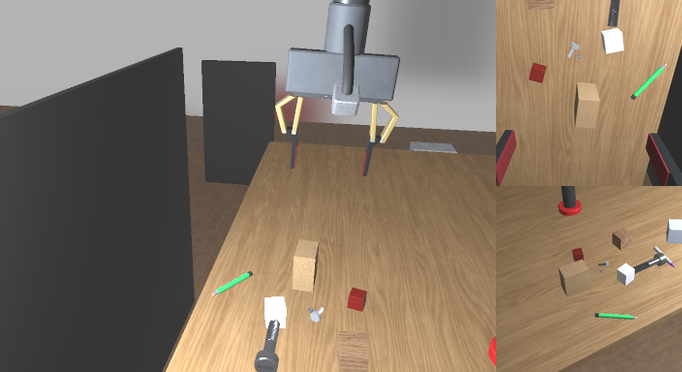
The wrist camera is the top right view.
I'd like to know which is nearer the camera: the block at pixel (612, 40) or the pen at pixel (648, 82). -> the block
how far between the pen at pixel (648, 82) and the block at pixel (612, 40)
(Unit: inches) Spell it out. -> six inches
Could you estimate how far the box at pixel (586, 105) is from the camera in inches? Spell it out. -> sixteen inches
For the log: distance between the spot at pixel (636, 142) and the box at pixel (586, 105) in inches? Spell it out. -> ten inches
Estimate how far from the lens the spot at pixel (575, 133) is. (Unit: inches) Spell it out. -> twenty-two inches
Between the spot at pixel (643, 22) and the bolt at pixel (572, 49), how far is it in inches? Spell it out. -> six inches
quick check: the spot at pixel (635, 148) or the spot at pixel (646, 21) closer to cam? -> the spot at pixel (646, 21)
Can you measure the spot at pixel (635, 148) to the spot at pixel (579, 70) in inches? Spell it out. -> eleven inches
